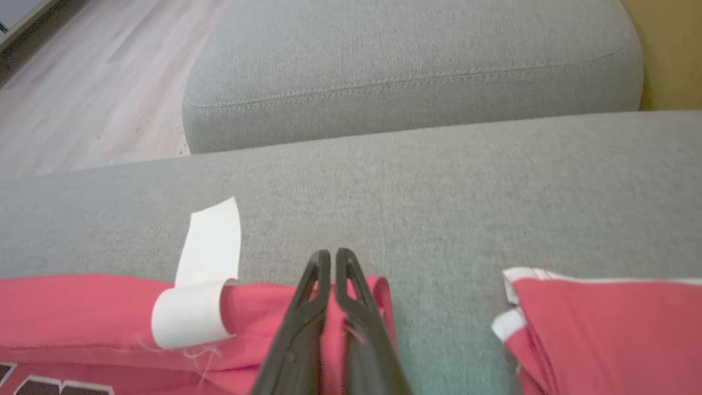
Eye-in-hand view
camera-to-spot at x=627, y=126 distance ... 0.238 m
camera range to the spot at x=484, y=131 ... 0.258 m
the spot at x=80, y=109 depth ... 1.202 m
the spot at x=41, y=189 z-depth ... 0.313 m
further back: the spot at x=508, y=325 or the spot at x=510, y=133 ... the spot at x=510, y=133
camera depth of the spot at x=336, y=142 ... 0.286 m
